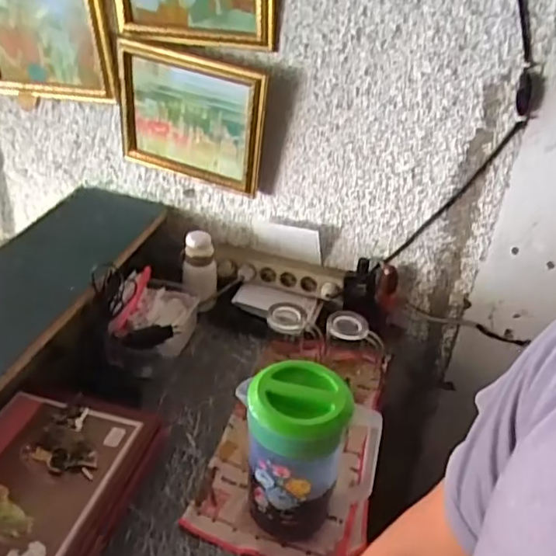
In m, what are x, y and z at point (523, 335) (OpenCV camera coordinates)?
(0.490, 0.114, 1.128)

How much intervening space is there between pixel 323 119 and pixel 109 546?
76.6 cm

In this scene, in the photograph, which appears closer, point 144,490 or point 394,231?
point 144,490

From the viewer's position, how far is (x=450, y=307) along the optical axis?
1.149 metres

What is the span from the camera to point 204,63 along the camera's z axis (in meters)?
1.010

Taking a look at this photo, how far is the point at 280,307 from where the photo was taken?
104.0cm

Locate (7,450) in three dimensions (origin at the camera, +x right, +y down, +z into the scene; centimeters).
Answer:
(-38.5, 24.5, 80.4)

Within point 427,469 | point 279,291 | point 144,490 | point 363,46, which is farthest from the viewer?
point 427,469

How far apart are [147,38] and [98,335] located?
0.548 m

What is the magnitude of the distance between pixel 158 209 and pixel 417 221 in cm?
57.4

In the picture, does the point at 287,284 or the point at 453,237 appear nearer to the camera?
the point at 453,237

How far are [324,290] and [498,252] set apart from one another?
33.7 centimetres

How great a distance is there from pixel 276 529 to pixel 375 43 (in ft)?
2.540

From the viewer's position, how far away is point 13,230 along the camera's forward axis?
4.688 feet

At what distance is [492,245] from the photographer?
105.9 cm

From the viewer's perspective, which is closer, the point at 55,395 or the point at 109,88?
the point at 55,395

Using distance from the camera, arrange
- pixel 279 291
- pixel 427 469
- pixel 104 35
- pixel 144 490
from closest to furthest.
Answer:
pixel 144 490 → pixel 104 35 → pixel 279 291 → pixel 427 469

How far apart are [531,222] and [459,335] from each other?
0.283 metres

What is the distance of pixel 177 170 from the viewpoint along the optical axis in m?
1.168

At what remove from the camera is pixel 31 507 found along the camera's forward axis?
0.730 meters

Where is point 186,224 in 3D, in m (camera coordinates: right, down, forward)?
(-0.202, -0.118, 1.251)

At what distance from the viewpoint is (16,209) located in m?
1.400

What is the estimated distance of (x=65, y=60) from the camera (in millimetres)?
1169
